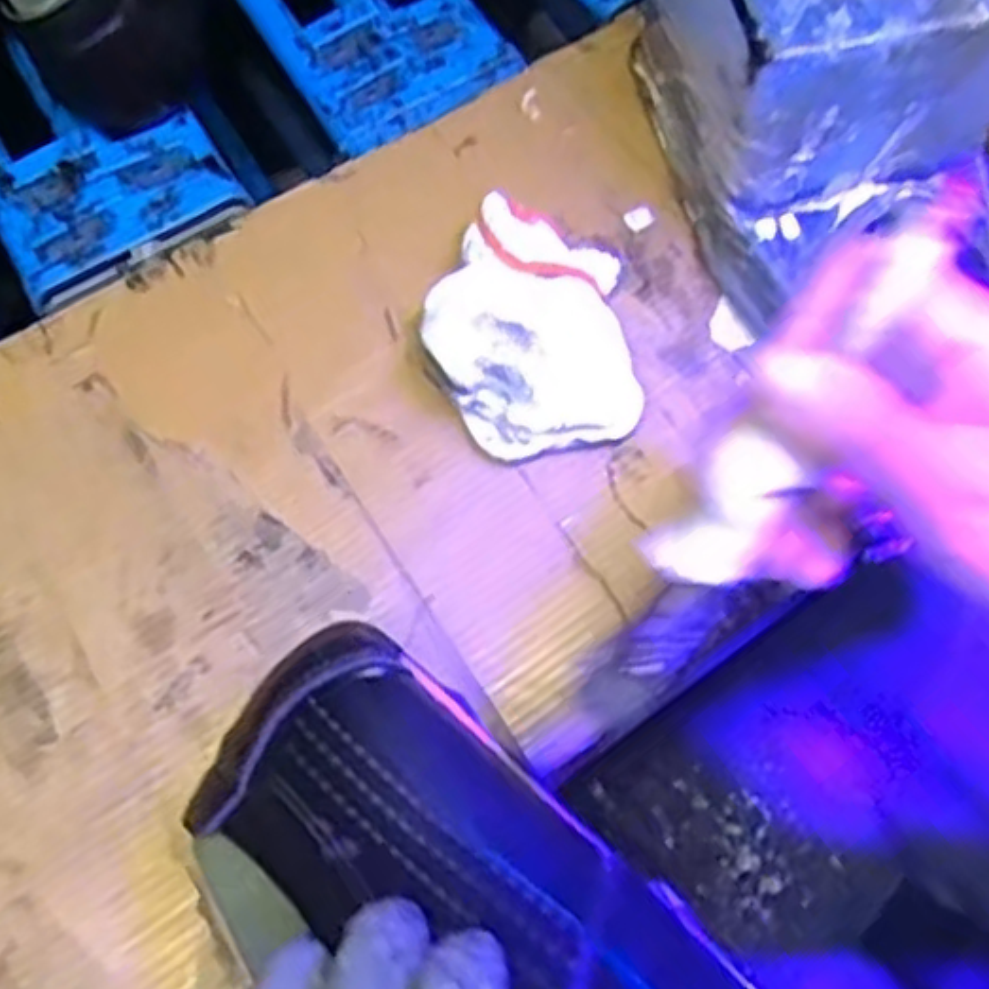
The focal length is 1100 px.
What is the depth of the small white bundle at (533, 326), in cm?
39.5
